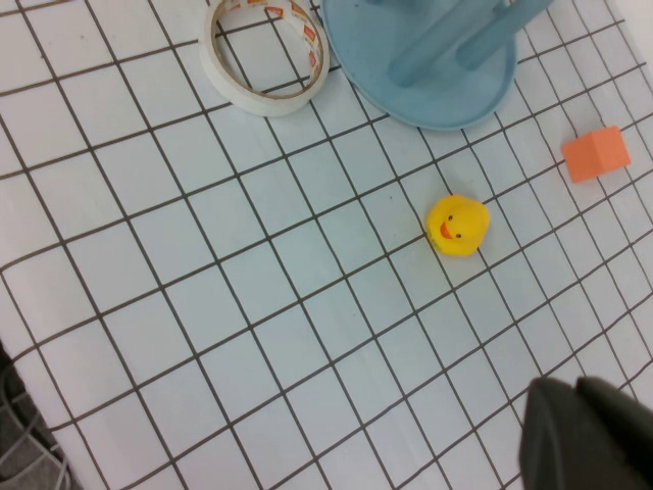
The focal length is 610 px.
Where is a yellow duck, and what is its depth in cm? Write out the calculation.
Location: (459, 219)
Endpoints: (443, 252), (468, 199)
Size in the image = sqrt((468 - 443)**2 + (252 - 199)**2) = 59 px
Real size ~ 4.4 cm
Depth = focal length * real size / size in the image = 610 * 4.4 / 59 = 45.5 cm
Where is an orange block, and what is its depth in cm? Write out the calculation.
Location: (599, 152)
Endpoints: (588, 134), (602, 173)
Size in the image = sqrt((602 - 588)**2 + (173 - 134)**2) = 41 px
Real size ~ 3.6 cm
Depth = focal length * real size / size in the image = 610 * 3.6 / 41 = 53.6 cm
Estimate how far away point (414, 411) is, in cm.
44.6
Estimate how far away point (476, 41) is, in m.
0.50
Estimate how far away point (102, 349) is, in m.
0.37
